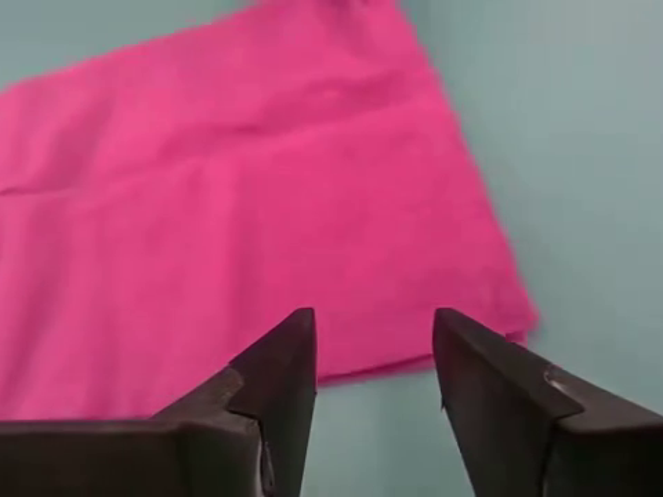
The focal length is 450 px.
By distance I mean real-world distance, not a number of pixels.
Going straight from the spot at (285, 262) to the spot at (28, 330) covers 11.2 cm.
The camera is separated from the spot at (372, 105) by 21.0 cm.
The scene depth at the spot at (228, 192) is 19.9 cm.
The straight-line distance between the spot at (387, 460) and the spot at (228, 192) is 12.7 cm.
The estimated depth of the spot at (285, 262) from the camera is 17.6 cm.
